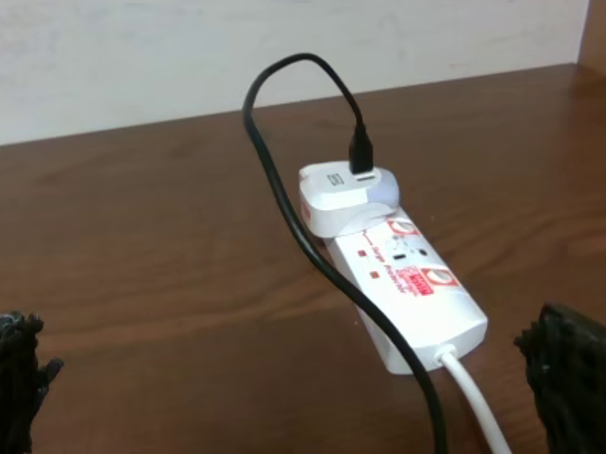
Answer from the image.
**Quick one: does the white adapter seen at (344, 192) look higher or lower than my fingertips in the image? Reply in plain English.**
In the image, the white adapter seen at (344, 192) appears higher than the fingertips.

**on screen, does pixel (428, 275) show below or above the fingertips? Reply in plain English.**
Pixel (428, 275) appears above the fingertips in the image.

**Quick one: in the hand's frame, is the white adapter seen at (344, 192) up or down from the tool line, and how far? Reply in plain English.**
It's 79 mm down in the gripper's frame.

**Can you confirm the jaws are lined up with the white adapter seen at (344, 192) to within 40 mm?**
Nope

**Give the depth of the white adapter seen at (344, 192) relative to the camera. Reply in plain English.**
Approximately 339 mm.

